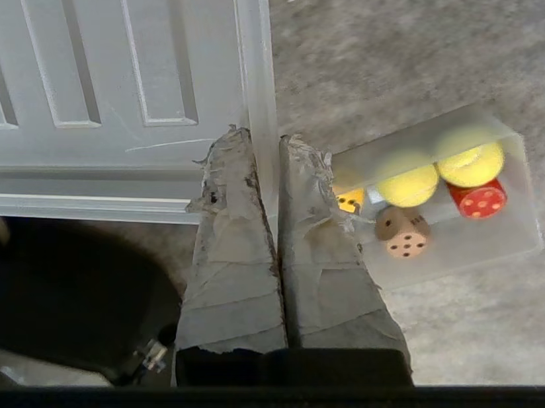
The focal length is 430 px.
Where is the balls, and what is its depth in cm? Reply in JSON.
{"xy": [407, 184], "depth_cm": 45.9}
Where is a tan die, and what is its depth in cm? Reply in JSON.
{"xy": [401, 232], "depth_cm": 51.6}
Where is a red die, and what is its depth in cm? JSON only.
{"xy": [478, 198], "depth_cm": 47.3}
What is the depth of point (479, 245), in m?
0.519
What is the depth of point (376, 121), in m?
0.486
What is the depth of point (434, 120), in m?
0.473
